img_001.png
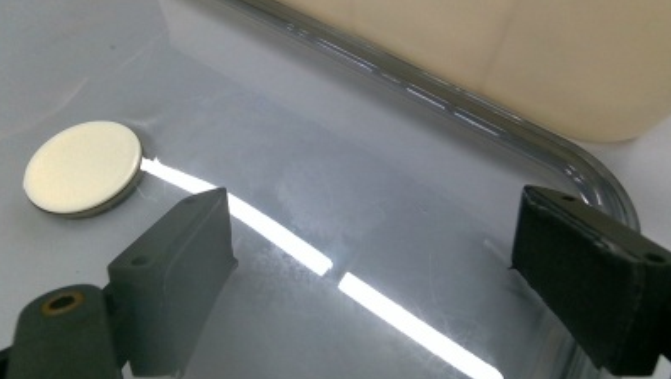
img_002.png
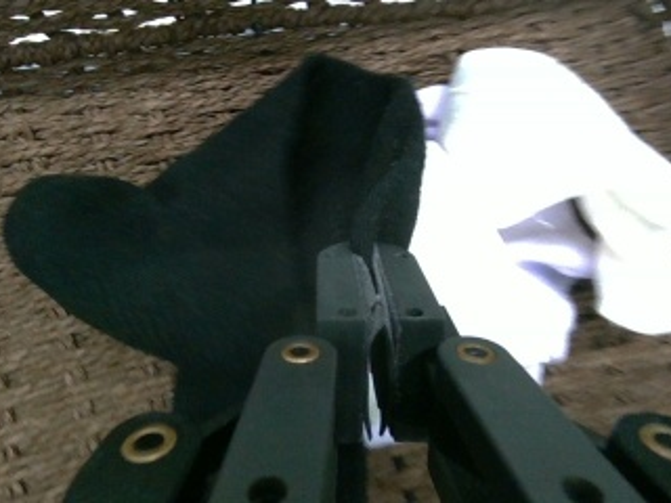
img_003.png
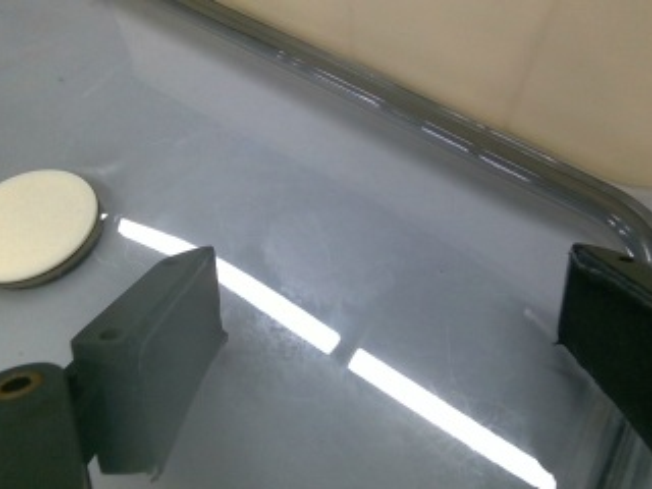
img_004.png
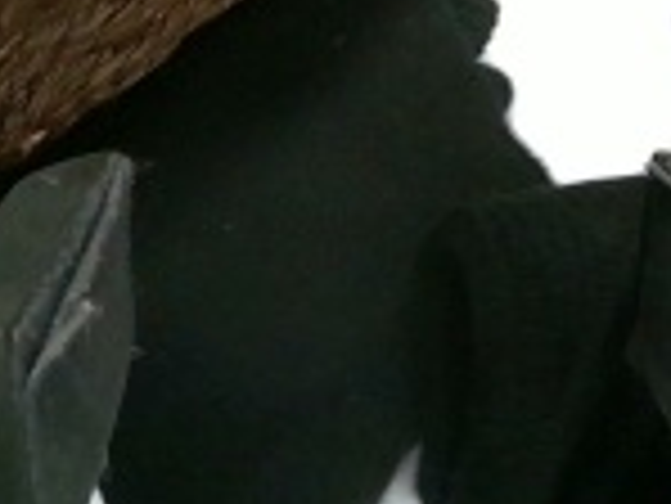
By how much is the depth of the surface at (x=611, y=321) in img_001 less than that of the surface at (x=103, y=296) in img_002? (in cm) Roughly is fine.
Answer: 6
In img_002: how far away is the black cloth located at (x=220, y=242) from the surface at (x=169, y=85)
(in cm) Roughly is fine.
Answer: 8
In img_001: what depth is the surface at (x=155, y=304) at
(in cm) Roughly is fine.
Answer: 6
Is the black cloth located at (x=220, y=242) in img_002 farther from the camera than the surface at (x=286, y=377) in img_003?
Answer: Yes
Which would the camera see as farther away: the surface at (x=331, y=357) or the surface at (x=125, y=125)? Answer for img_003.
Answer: surface at (x=125, y=125)
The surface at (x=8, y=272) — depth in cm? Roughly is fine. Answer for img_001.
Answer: 10
